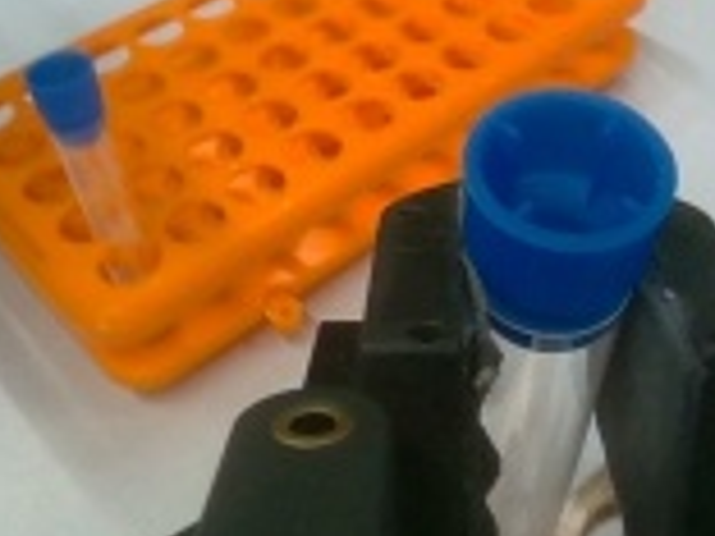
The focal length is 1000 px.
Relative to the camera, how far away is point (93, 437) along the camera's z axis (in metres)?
0.309

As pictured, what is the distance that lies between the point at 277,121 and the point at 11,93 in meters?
0.092

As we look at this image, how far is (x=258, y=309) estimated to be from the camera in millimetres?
313

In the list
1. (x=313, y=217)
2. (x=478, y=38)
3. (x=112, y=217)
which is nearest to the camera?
(x=112, y=217)

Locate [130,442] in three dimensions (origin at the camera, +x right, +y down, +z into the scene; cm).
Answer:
(-6.7, 5.2, 30.7)

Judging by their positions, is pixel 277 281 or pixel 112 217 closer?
pixel 112 217

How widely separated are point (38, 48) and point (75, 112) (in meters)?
0.226

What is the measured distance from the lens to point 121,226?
27.6cm

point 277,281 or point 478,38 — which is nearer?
point 277,281

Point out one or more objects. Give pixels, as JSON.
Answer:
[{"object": "test tube", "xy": [524, 428]}]

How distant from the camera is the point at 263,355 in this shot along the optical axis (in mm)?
324

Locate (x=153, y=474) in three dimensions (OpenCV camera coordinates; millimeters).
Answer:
(-58, 60, 299)

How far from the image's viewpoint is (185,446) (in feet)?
0.999

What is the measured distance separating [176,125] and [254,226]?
6.1 centimetres

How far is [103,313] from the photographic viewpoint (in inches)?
10.94

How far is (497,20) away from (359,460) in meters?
0.309

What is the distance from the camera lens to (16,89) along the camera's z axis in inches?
13.65

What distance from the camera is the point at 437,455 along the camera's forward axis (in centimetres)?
7.6
